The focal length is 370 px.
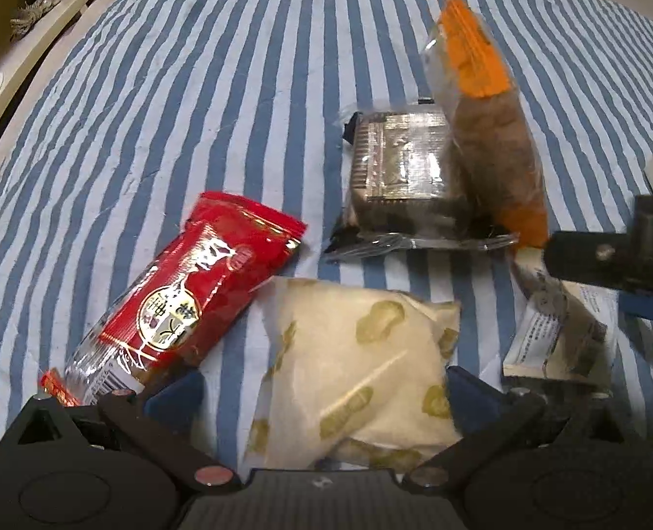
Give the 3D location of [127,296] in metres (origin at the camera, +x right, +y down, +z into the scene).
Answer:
(-0.082, 0.012, 0.134)

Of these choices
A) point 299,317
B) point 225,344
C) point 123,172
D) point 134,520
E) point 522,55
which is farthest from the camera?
point 522,55

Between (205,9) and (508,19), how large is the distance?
0.922ft

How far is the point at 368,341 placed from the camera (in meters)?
0.116

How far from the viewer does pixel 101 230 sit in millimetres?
170

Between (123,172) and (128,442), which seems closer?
(128,442)

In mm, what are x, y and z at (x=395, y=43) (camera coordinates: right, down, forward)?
(53, -170, 237)

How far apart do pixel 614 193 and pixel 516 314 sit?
12.2 centimetres

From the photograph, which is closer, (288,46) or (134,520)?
(134,520)

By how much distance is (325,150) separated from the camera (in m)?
0.193

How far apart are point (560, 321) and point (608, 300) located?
3.4 cm

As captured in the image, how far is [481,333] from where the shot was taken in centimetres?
15.3

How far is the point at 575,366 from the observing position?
0.421 feet

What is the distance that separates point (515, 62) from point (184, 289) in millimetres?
283

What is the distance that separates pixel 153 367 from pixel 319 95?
182 millimetres

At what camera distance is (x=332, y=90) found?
0.706 ft

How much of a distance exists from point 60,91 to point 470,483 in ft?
1.206

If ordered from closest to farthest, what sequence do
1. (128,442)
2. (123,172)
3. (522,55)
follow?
(128,442)
(123,172)
(522,55)

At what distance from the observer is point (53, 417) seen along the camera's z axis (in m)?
0.066

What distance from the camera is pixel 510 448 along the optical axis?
6.7cm

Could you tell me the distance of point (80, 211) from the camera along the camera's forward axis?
0.577ft

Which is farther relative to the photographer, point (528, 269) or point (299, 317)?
point (528, 269)

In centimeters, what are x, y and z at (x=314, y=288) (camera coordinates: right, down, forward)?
(-0.4, 0.8, 13.1)
